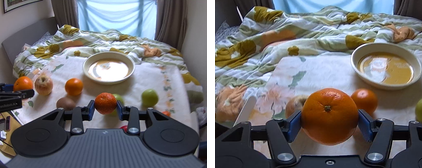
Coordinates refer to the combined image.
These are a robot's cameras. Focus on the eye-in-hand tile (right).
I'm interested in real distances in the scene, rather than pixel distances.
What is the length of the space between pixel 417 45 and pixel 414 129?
0.937m

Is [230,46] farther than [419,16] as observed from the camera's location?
No

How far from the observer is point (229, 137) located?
3.15 inches

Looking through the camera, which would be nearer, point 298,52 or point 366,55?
point 366,55

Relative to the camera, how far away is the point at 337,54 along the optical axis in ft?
2.617

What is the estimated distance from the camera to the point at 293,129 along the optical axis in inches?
4.55

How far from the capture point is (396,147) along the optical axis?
232mm

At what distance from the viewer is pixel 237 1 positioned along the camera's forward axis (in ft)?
4.269

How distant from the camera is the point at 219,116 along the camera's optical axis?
63.8 cm

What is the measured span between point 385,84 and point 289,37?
780 mm

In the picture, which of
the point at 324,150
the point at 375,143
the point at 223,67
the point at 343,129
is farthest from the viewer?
the point at 223,67

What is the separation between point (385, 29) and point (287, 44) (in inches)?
24.07

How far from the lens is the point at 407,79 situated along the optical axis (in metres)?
0.343

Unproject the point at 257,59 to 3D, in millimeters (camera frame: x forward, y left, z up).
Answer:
(890, 385, 151)

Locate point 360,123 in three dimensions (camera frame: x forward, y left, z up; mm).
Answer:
(126, -36, -35)

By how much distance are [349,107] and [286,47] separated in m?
0.764

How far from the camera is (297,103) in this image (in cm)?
26.8

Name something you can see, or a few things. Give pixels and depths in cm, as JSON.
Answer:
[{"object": "white board", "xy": [245, 111], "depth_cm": 31.0}, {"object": "rumpled flowered duvet", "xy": [281, 42], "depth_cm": 88.4}]
